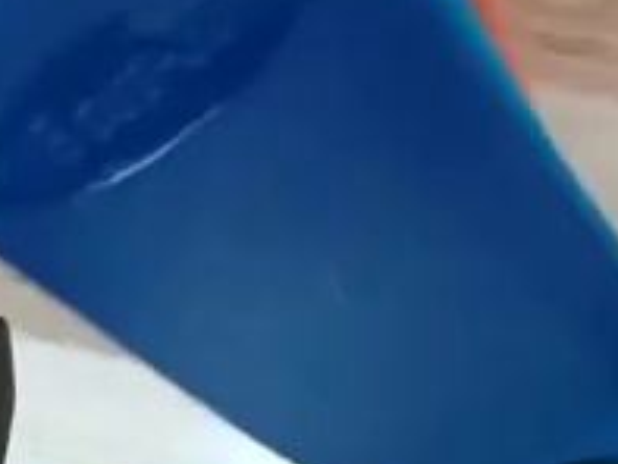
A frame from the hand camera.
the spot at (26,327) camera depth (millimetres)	166
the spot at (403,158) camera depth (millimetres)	69
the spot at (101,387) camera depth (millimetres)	172
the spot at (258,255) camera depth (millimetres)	72
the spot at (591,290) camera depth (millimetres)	79
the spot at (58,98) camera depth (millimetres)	63
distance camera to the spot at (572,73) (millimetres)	135
